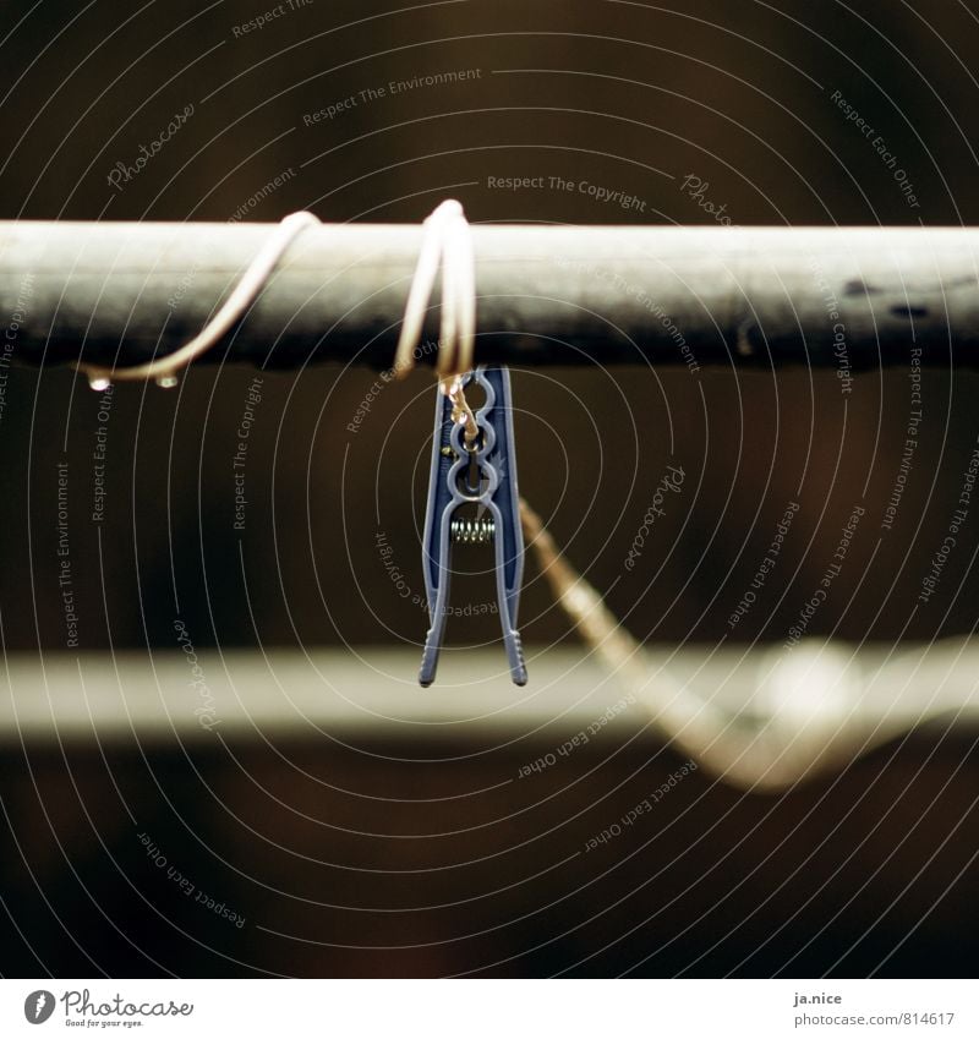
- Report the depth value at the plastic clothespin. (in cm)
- 35.7 cm
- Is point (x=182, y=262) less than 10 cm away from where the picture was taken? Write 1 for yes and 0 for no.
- 0
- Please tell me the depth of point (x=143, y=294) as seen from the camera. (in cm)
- 30.4 cm
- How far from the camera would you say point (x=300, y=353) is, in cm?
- 30.8 cm
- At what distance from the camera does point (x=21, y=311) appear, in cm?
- 30.5 cm
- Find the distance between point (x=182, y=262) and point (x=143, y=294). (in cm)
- 1.0 cm
